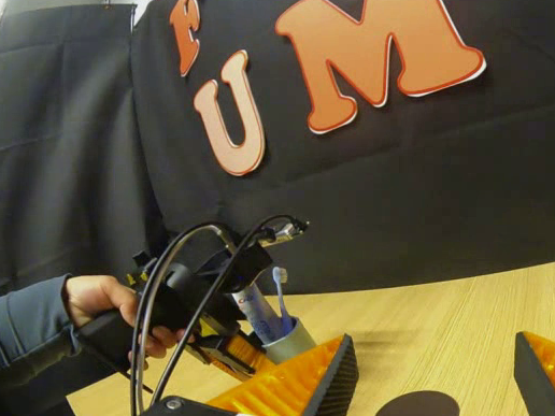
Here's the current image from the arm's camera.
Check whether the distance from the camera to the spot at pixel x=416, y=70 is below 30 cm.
no
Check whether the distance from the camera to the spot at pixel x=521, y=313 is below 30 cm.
no
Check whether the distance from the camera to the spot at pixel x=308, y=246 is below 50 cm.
no
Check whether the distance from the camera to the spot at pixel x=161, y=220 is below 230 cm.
yes
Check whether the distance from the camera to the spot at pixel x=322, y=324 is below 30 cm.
no
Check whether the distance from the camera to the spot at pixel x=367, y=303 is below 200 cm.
yes
